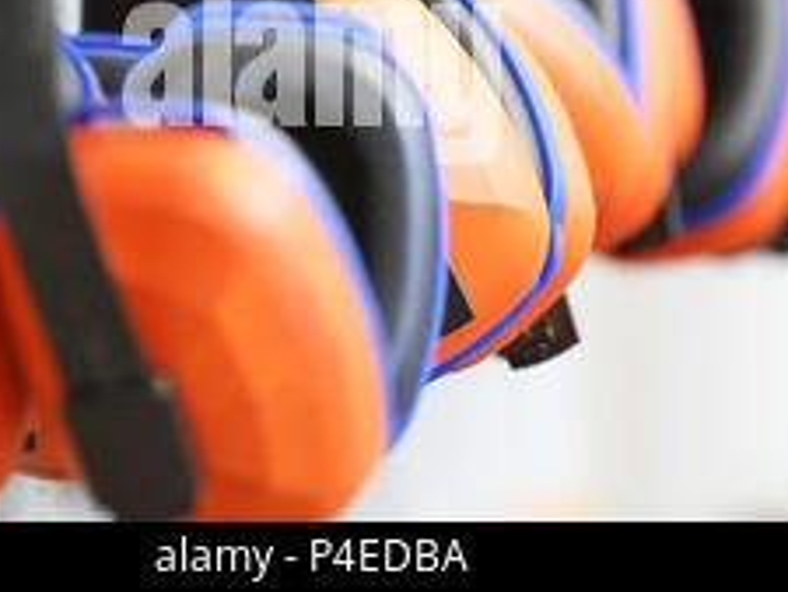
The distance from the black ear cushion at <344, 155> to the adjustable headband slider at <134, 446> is 8.4 cm.
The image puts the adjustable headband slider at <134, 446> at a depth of 52.4 cm.
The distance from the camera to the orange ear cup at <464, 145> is 60.9 cm.
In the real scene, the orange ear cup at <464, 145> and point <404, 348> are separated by 7.6 cm, point to point.
